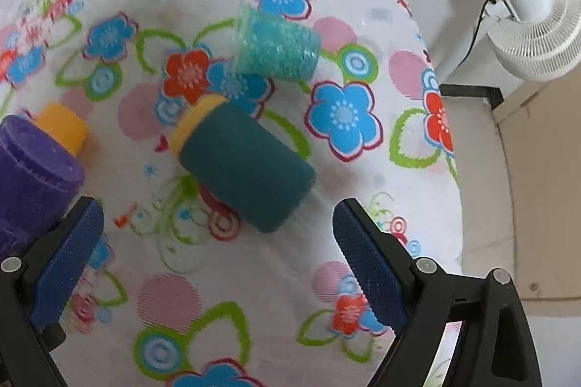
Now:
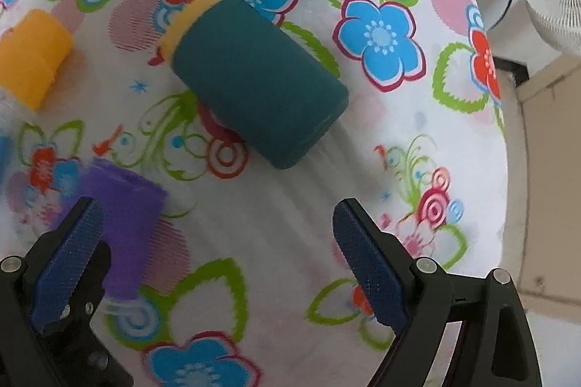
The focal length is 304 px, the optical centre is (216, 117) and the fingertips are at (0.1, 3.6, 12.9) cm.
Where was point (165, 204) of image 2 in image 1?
[177, 264]
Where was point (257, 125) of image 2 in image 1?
[248, 202]
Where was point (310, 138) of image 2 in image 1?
[288, 209]
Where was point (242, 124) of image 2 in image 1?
[236, 201]
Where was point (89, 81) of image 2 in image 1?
[104, 164]
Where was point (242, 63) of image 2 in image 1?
[234, 159]
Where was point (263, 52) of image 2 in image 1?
[249, 150]
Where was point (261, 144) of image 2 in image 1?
[251, 215]
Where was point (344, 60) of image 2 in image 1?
[313, 140]
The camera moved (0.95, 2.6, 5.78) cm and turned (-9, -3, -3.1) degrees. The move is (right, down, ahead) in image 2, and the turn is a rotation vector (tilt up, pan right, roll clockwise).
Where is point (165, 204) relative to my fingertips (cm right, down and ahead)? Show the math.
In image 1: (177, 264)
Lens distortion: too large to triangulate
Depth: about 20.1 cm
Right of the camera: about -3.5 cm
Down from the camera: about 6.0 cm
From the fingertips = (right, down, depth) - fingertips = (-3.5, 6.0, 20.1) - (0.1, 3.6, 12.9) = (-3.6, 2.4, 7.2) cm
Between the fingers? no
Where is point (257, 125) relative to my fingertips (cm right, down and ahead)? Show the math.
In image 1: (248, 202)
Lens distortion: too large to triangulate
Depth: about 16.4 cm
Right of the camera = (x - centre x) * depth / focal length = (257 - 216) * 16.4 / 304 = 2.2 cm
Down from the camera = (y - centre y) * depth / focal length = (125 - 117) * 16.4 / 304 = 0.4 cm
From the fingertips = (right, down, depth) - fingertips = (2.2, 0.4, 16.4) - (0.1, 3.6, 12.9) = (2.1, -3.2, 3.5) cm
Between the fingers? no
